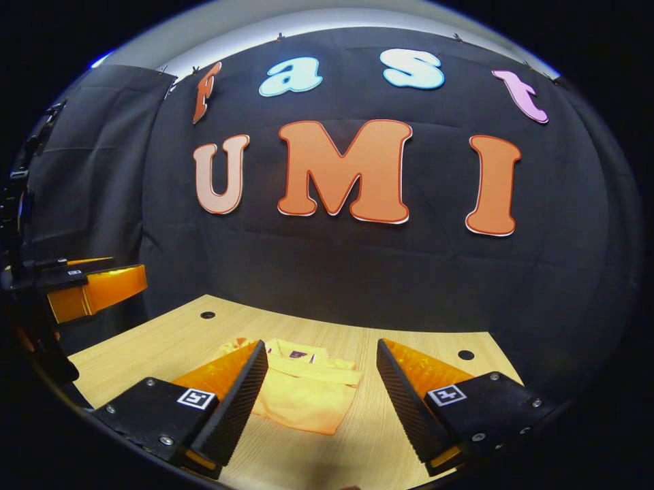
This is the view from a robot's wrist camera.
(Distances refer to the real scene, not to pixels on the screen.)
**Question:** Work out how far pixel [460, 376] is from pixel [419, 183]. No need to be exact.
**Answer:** 20 in

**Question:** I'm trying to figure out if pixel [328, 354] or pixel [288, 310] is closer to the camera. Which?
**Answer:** Pixel [328, 354]

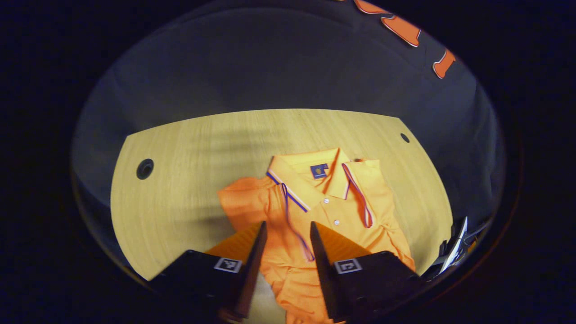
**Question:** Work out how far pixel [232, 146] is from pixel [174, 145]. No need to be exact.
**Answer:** 6 in

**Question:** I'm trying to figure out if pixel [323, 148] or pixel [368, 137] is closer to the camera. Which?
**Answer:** Pixel [323, 148]

